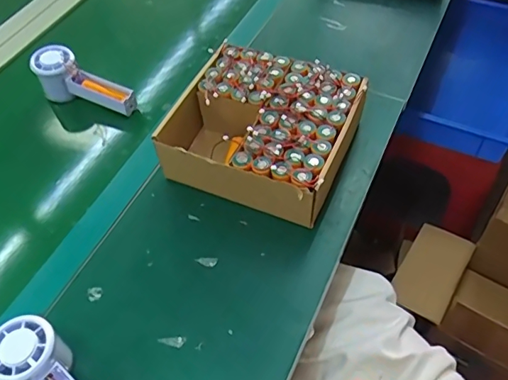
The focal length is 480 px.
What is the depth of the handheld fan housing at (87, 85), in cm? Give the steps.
Opposite edges: (33, 52), (130, 115)
Actual span ≈ 16.1 cm
Span in pixels = √((130 - 33)² + (115 - 52)²) = 116 px
Depth = focal length · actual span / span in pixels = 480 · 16.1 / 116 = 66.6 cm
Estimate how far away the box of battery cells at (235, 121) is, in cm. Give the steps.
Opposite edges: (179, 98), (345, 155)
Actual span ≈ 20.5 cm
Span in pixels = √((345 - 179)² + (155 - 98)²) = 176 px
Depth = focal length · actual span / span in pixels = 480 · 20.5 / 176 = 55.9 cm
